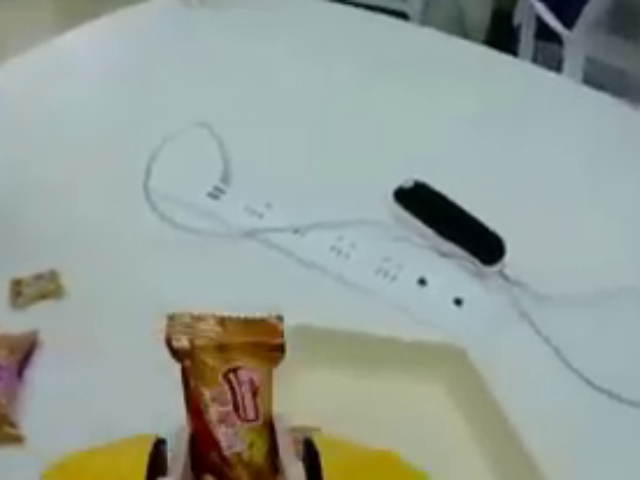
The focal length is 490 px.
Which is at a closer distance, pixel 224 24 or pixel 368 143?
pixel 368 143

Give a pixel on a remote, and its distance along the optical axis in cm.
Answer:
[448,222], 43.1 cm

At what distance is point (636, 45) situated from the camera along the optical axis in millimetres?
1257

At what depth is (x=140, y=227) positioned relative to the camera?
404 millimetres

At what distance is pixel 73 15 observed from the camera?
287.3 centimetres

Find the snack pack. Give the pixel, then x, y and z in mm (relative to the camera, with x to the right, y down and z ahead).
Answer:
(229, 436), at (-23, 54, 127)

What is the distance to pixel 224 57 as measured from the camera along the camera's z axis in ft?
2.18

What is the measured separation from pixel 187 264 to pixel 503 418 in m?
0.26

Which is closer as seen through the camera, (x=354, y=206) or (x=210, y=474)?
(x=210, y=474)

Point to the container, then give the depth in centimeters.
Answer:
(415,413), 30.5 centimeters

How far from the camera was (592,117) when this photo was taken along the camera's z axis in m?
0.67

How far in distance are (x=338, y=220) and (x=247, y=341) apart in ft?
0.99

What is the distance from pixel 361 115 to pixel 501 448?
414 mm

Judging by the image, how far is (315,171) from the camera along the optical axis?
0.49 meters

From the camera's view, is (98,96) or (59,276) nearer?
(59,276)

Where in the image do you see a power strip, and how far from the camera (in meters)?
(310,243), 0.413 meters

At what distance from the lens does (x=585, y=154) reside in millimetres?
582

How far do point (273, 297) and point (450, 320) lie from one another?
137 millimetres

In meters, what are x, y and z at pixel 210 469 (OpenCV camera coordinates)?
(-0.028, 0.063, 0.122)

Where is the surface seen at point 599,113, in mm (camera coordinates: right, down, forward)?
(459, -192, 690)

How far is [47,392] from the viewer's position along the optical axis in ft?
0.92
